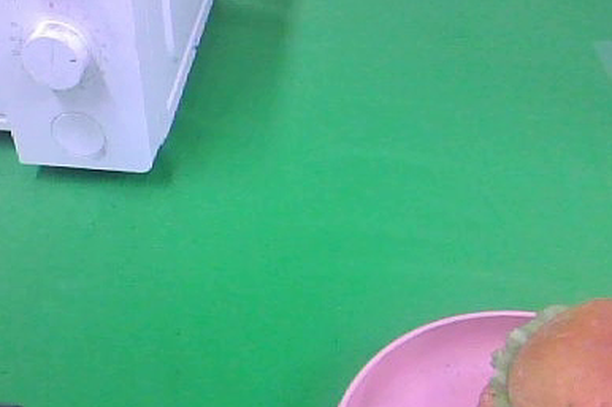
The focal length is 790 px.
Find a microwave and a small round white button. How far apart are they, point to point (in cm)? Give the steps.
Microwave: at (46, 26), depth ≈ 45.5 cm
Small round white button: at (56, 57), depth ≈ 45.6 cm
Offset in the image plane ≈ 1.8 cm
Depth offset = 45.6 - 45.5 = 0.1 cm
Distance = √(offset in the image plane² + depth offset²) = √(1.8² + 0.1²) = 1.8 cm
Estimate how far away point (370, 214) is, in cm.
52.5
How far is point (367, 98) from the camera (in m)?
0.61
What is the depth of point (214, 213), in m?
0.53
